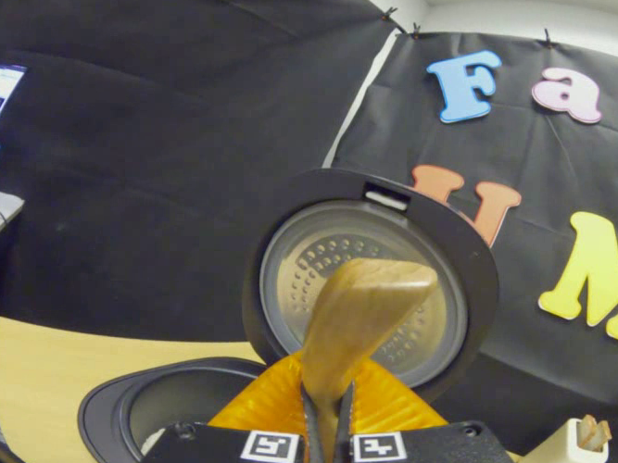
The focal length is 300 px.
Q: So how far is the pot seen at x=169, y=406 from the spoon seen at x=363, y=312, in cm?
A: 22.3 cm
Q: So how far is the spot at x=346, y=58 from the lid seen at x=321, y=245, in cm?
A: 98.3 cm
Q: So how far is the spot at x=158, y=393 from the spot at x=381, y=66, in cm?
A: 126.0 cm
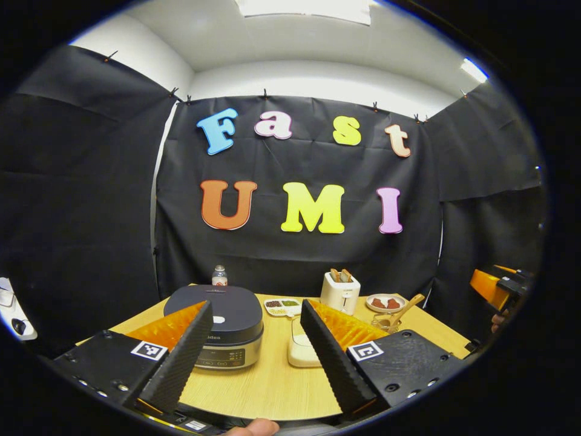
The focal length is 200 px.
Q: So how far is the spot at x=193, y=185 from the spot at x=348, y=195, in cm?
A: 89.4 cm
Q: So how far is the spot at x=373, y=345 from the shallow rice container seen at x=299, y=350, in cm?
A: 44.8 cm
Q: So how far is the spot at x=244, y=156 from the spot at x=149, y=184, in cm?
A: 59.8 cm
